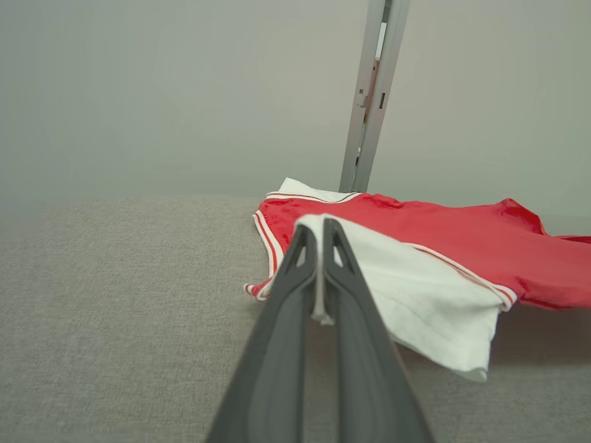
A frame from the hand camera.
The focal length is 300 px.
Measure the metal post at pixel [364, 91] to the spot at [543, 19], straight line. [cm] Leave out the unit.
41.5
What's the distance from my viewpoint to the spot at [582, 129]? [cm] Leave out the unit.
71.4
Say the depth of the metal post at pixel [364, 91]. [cm] Leave out the unit.
65.9
Distance of the spot at [12, 97] from the lens? [cm] Leave out the unit.
63.8
